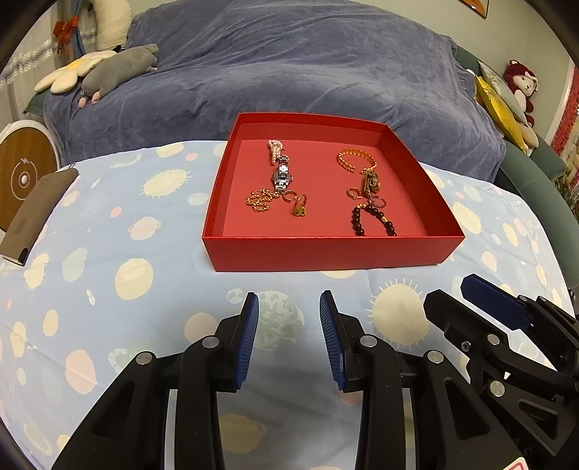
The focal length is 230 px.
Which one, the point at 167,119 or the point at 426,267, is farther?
the point at 167,119

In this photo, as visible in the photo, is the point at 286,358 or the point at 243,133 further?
the point at 243,133

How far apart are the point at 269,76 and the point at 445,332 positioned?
80.8 centimetres

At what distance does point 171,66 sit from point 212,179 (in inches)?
40.41

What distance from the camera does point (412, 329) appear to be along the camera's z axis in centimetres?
16.9

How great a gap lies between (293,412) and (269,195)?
216mm

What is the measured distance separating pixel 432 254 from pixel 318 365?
15.2cm

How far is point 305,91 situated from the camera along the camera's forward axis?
0.625 m

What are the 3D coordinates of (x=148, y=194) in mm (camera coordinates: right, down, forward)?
(-179, -53, 246)

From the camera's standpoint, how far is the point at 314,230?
0.231m

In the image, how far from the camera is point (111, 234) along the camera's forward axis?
203 millimetres

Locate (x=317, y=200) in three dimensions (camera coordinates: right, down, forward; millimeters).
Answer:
(32, -40, 258)

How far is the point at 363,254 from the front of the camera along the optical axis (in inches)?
7.19

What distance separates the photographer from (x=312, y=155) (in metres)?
0.318

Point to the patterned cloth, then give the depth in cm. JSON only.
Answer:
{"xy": [106, 254], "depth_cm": 18.7}

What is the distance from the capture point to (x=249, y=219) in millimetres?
233

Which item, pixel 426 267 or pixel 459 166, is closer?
pixel 426 267

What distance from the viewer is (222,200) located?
21.8 cm
